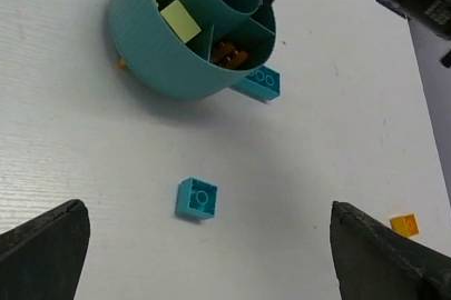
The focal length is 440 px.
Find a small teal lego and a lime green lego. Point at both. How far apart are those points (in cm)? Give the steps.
Small teal lego: pixel (195, 193), depth ≈ 41.6 cm
Lime green lego: pixel (176, 13), depth ≈ 35.3 cm
Offset in the image plane ≈ 15.1 cm
Depth offset = 41.6 - 35.3 = 6.3 cm
Distance = √(offset in the image plane² + depth offset²) = √(15.1² + 6.3²) = 16.4 cm
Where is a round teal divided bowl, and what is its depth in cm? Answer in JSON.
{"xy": [180, 63], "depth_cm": 37.2}
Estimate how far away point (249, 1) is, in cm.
40.2
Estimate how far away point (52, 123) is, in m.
0.370
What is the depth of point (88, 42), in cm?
41.2
